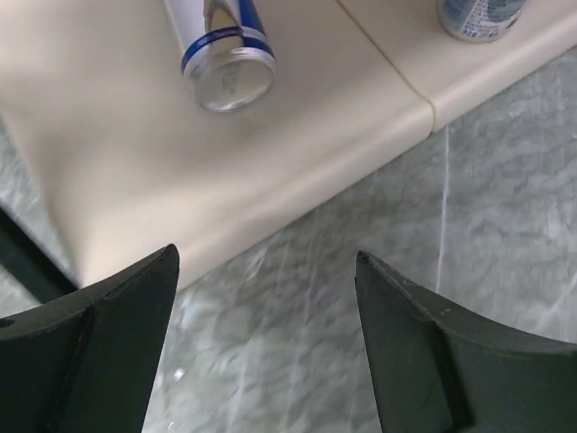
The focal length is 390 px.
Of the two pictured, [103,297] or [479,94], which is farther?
[479,94]

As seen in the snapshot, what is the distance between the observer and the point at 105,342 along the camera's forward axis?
90 millimetres

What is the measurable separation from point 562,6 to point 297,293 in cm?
26.2

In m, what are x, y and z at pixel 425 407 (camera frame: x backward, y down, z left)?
(-0.078, 0.039, -0.028)

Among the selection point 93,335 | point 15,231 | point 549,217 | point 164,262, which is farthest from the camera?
point 549,217

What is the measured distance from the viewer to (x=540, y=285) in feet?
0.763

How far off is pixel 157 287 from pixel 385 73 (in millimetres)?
196

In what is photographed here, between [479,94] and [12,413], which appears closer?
[12,413]

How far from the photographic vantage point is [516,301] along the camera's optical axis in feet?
0.753

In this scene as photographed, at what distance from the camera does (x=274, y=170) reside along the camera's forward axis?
0.225 metres

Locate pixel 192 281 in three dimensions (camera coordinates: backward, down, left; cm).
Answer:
(-22.7, 3.8, 5.7)

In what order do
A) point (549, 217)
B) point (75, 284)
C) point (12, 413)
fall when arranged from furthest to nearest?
point (549, 217) → point (75, 284) → point (12, 413)

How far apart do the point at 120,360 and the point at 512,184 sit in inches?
9.87

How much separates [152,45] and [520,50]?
0.242 m

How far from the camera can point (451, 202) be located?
247 millimetres

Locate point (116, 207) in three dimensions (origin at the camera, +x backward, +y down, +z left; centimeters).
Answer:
(-21.7, -0.5, 9.9)

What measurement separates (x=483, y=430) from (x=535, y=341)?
0.77 inches

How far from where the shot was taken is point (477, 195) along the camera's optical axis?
0.249 metres

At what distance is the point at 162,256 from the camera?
133mm

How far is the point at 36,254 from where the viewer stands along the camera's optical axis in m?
0.191

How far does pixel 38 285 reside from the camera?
189 millimetres

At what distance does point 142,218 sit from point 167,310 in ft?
0.304

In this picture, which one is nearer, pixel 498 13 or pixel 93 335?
pixel 93 335
